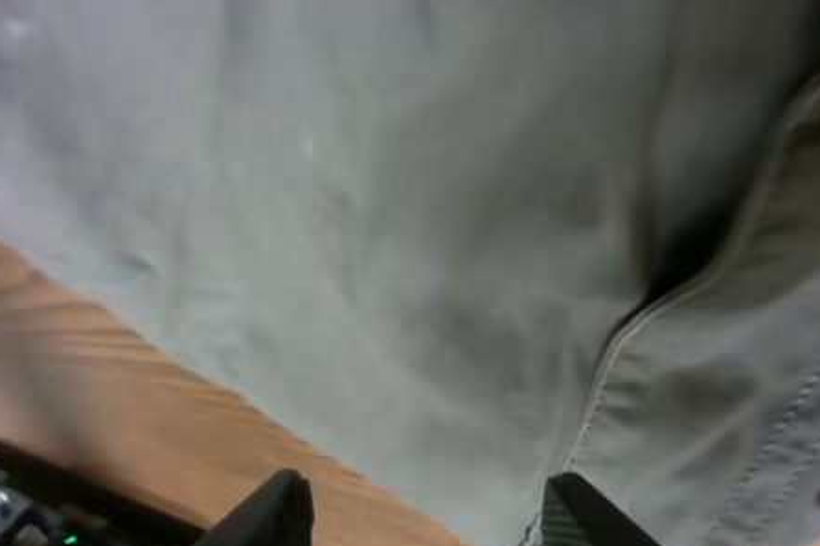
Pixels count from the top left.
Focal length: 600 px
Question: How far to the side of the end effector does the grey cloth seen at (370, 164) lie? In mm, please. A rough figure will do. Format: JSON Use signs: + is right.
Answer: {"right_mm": -14}

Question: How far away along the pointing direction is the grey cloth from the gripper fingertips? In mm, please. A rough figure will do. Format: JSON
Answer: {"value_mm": 77}

